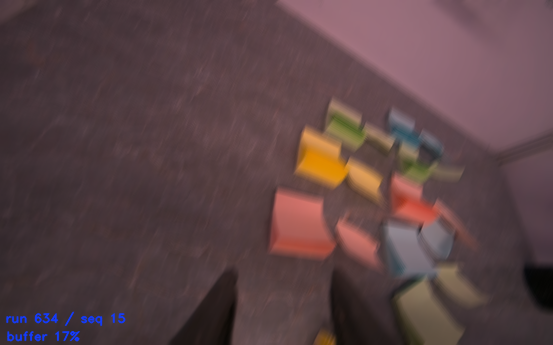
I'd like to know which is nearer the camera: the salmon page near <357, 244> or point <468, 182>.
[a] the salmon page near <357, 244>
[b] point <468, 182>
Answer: a
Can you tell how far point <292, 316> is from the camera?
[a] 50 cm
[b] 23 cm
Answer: b
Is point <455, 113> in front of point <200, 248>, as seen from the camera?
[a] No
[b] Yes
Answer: a
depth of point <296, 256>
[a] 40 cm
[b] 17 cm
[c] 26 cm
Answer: c
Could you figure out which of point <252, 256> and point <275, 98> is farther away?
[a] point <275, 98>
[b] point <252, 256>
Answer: a
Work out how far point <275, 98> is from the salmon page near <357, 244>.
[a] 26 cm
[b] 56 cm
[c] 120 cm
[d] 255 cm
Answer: a
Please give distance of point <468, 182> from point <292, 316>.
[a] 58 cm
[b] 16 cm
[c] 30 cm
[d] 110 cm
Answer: a
